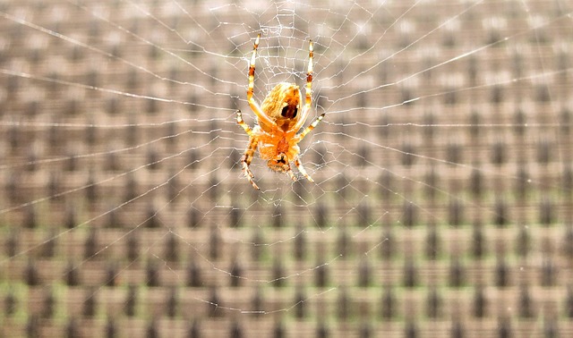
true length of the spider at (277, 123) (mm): 21
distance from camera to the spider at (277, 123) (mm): 102
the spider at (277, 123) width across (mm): 10
